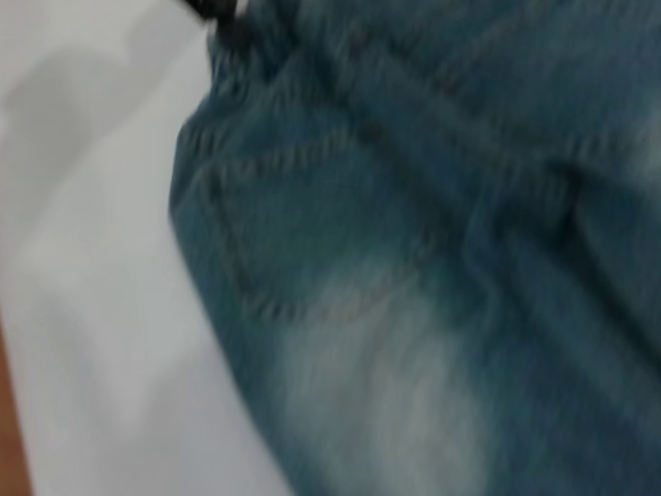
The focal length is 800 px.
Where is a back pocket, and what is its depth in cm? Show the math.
Position in the image: (322, 228)
Edge pixels: (225, 259), (428, 199)
Apparent size = sqrt((428 - 225)**2 + (259 - 199)**2) = 212 px
Real size ~ 12.0 cm
Distance = focal length * real size / apparent size = 800 * 12.0 / 212 = 45.3 cm
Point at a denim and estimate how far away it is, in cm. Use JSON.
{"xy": [435, 185], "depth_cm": 44.4}
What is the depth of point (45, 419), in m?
0.446
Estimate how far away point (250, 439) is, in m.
0.399
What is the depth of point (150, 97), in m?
0.572
